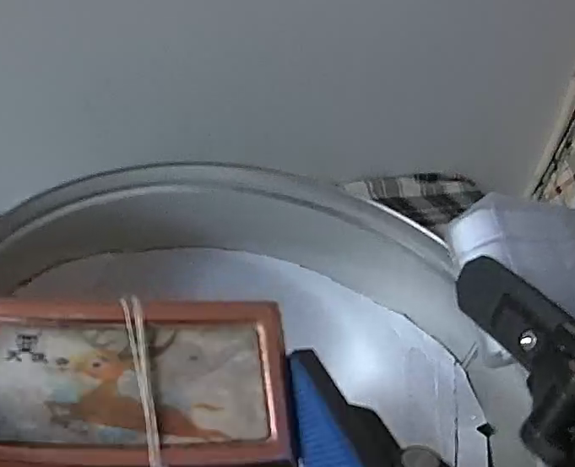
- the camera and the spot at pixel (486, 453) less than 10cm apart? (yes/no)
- no
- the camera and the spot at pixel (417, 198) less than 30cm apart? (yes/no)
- no
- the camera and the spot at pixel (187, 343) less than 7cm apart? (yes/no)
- no
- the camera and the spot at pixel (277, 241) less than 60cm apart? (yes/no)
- yes
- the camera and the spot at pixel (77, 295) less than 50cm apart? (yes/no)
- yes
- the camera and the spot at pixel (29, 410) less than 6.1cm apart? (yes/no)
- no
